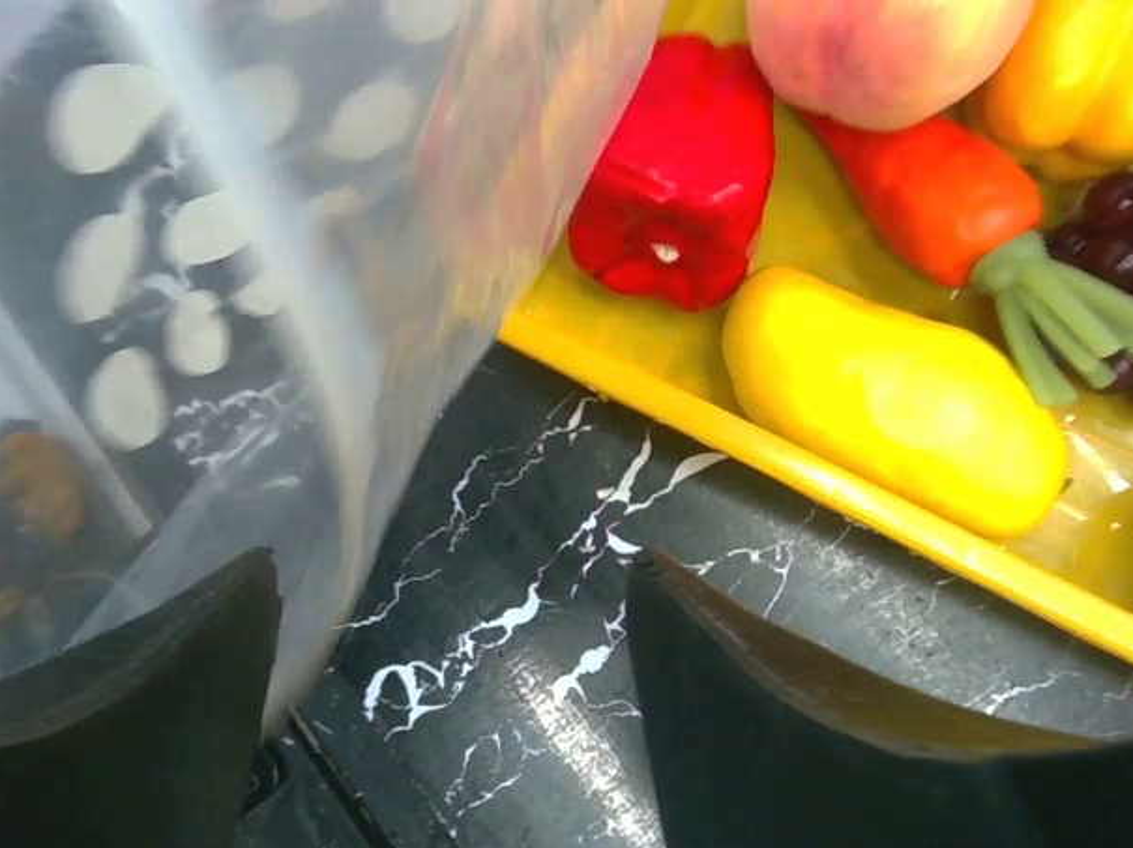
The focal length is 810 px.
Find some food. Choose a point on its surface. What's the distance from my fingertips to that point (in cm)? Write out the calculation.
Where the fingertips would meet: pixel (449, 562), depth ~ 14.9 cm
Food: pixel (869, 382), depth ~ 25.9 cm
Forward = object depth - fingertip depth = 25.9 - 14.9 = 11.0 cm
Right of the fingertips ~ 13.3 cm
Down from the fingertips ~ -4.3 cm
Straight-line distance = sqrt(forward**2 + right**2 + down**2) = sqrt(11.0**2 + 13.3**2 + (-4.3)**2) = 17.8 cm
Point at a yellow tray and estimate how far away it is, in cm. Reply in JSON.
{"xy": [1105, 541], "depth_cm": 28.3}
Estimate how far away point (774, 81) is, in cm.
26.1
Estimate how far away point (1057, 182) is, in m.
0.287
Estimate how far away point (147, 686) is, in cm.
8.4
